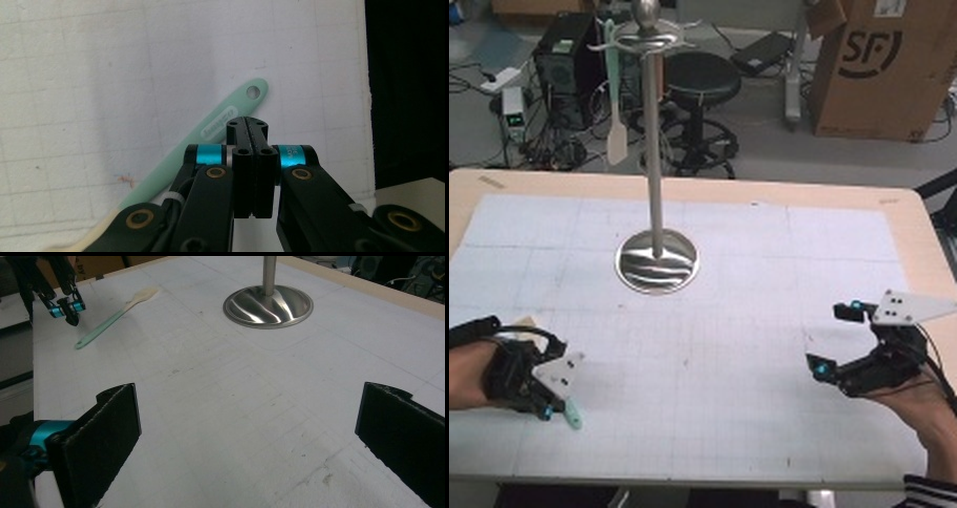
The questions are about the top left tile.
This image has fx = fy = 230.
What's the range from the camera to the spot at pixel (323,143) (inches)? It's about 5.2 inches away.
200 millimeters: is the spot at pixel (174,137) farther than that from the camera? No.
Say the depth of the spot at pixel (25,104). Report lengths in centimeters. Around 13.2 centimeters.
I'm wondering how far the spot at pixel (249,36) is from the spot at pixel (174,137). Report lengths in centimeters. roughly 7.1 centimeters
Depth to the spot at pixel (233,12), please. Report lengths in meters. About 0.127 meters from the camera.
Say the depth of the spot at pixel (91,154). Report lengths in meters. About 0.134 meters.
